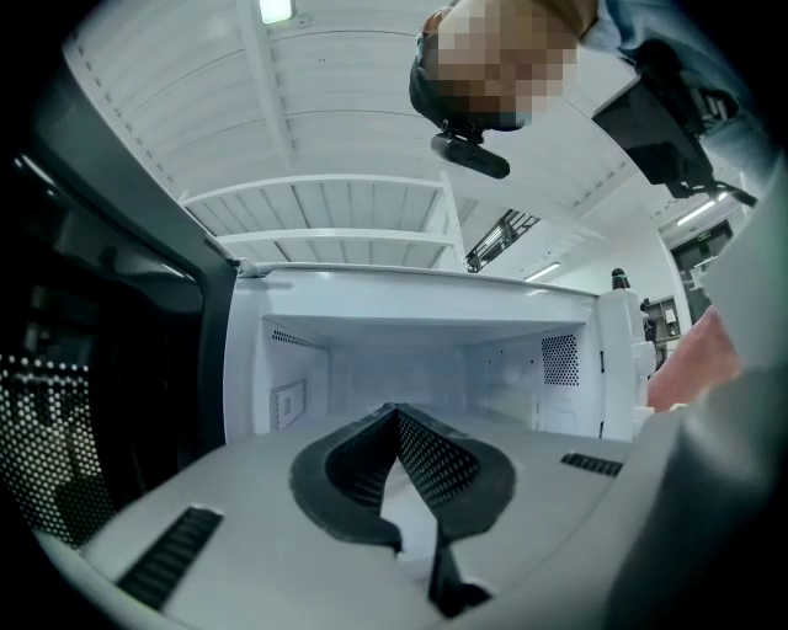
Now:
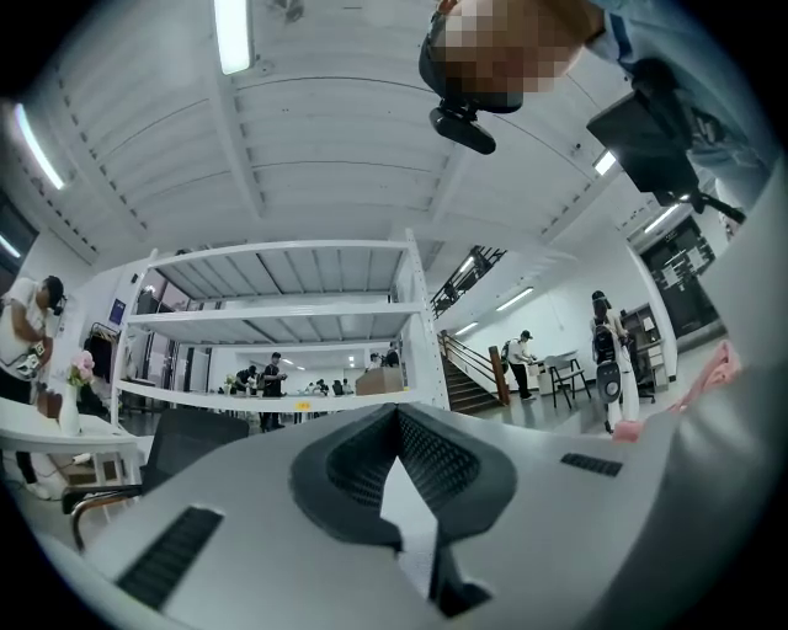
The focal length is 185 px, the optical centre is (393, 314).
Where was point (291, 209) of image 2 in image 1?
[321, 158]
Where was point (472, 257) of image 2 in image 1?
[499, 228]
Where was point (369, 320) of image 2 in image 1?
[401, 252]
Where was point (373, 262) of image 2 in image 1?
[407, 202]
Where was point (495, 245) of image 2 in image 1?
[528, 211]
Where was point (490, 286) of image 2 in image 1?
[515, 258]
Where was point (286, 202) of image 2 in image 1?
[317, 150]
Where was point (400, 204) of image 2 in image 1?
[433, 158]
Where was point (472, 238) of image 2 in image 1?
[504, 201]
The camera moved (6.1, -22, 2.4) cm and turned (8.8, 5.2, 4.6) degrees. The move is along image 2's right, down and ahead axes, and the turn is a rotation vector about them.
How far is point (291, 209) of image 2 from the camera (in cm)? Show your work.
In image 1: (321, 158)
Lens distortion: too large to triangulate
Depth ≈ 169.9 cm
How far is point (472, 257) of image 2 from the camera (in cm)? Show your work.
In image 1: (499, 228)
Lens distortion: too large to triangulate
Depth ≈ 445.0 cm
